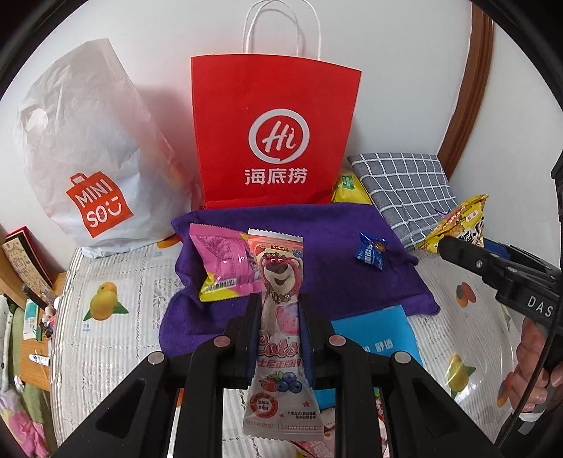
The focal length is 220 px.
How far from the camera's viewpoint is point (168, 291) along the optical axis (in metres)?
0.26

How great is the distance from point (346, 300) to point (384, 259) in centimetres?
11.0

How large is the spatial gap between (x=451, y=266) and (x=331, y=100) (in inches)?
15.61

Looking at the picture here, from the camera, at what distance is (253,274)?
0.839 feet

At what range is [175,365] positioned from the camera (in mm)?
63

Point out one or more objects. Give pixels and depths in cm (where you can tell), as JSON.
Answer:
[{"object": "white Miniso plastic bag", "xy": [88, 169]}, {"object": "long pink bear-print snack packet", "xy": [280, 282], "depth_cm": 11.4}, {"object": "purple towel", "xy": [334, 243], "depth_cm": 35.1}, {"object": "small blue wrapped candy", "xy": [369, 252], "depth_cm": 32.4}, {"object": "red paper bag", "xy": [274, 130], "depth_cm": 26.0}]

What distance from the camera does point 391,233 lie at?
0.34 meters

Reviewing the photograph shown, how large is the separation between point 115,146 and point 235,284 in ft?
0.72

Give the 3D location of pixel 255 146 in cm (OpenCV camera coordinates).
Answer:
(-3.0, -13.5, 27.3)

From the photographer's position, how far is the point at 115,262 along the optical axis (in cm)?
28.4

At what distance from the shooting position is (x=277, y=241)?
5.49 inches

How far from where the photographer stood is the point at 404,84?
32.3 centimetres

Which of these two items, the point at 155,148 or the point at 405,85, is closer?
the point at 155,148

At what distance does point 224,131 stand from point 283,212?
6.39 inches

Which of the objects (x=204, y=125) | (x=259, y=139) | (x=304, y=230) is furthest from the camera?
(x=304, y=230)

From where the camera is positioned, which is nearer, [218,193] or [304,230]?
[218,193]

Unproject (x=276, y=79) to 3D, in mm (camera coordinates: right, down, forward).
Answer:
(-2, -201, 207)

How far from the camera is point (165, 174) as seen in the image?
0.864 feet
